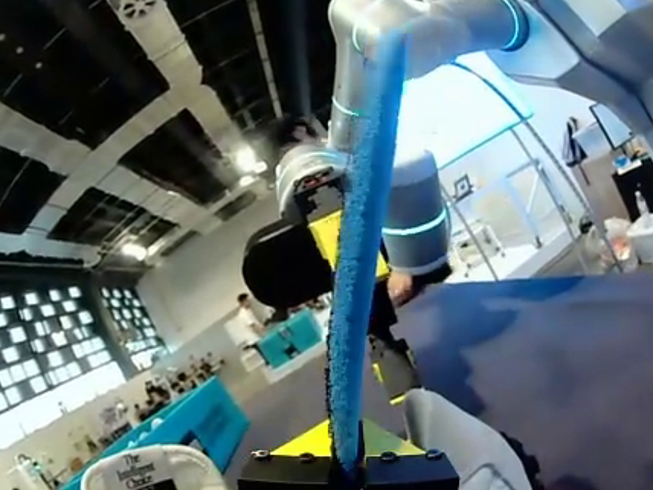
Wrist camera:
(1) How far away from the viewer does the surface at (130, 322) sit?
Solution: Approximately 7.25m.
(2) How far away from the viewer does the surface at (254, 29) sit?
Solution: Approximately 4.31m.
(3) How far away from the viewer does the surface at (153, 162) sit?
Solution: Approximately 5.75m.
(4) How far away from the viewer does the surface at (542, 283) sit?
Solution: Approximately 0.43m.
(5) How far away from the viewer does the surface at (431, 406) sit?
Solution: Approximately 0.11m.
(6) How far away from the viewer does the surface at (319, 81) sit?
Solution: Approximately 5.90m.
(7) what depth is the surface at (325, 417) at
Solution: That's 0.46m.
